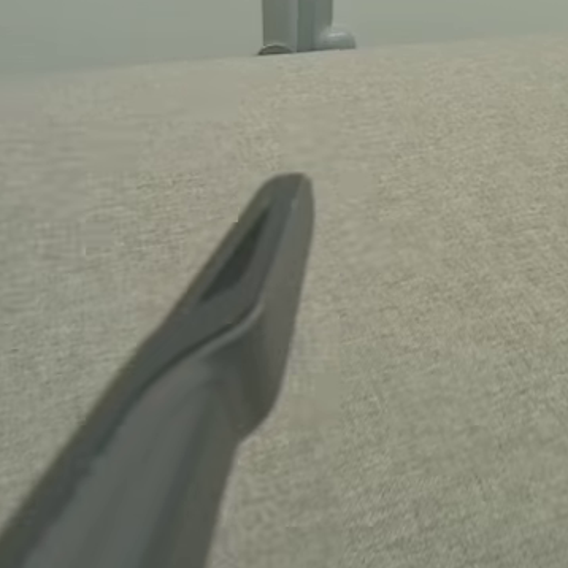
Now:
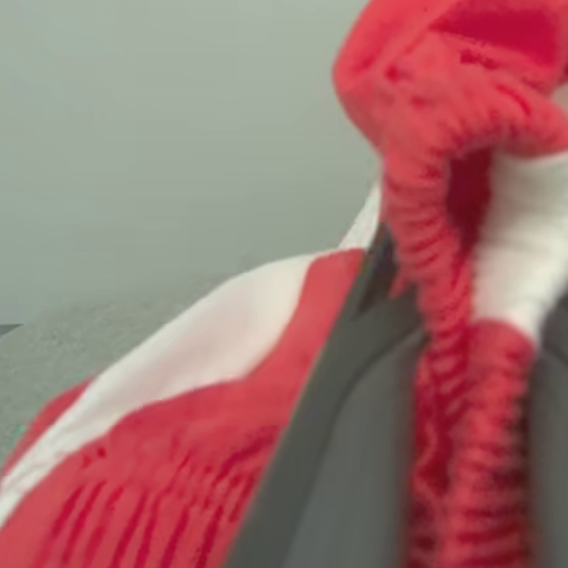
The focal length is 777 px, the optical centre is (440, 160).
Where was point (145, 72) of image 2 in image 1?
out of view
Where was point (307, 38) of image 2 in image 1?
out of view
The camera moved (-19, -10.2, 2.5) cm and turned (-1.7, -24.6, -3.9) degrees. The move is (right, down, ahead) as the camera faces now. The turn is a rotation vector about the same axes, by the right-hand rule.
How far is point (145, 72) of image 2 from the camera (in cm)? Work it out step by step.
In image 1: out of view, so can't triangulate
Depth by eye ≈ 63.4 cm
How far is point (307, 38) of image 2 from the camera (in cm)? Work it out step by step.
In image 1: out of view, so can't triangulate
Depth by eye ≈ 61.9 cm
